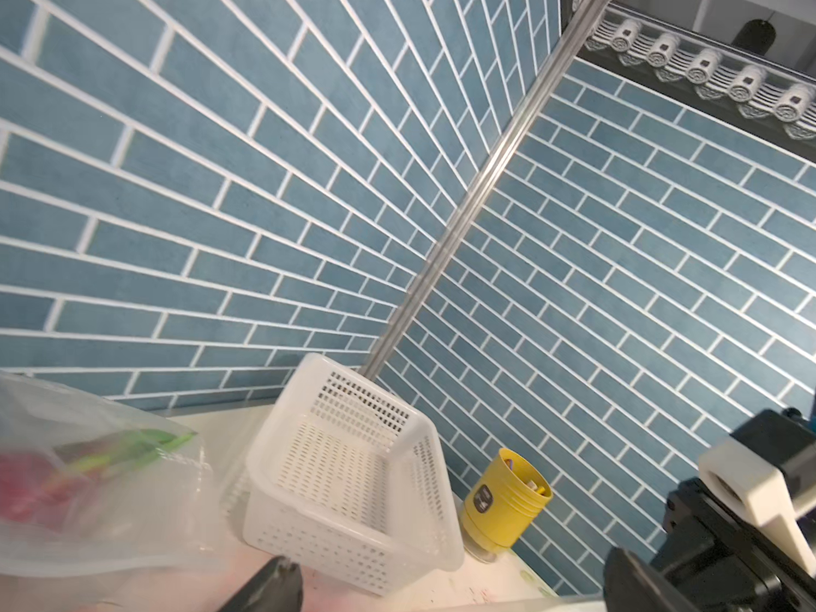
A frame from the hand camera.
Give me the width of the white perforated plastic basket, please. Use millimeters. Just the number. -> 264
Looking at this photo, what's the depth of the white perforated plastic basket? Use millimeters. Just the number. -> 375
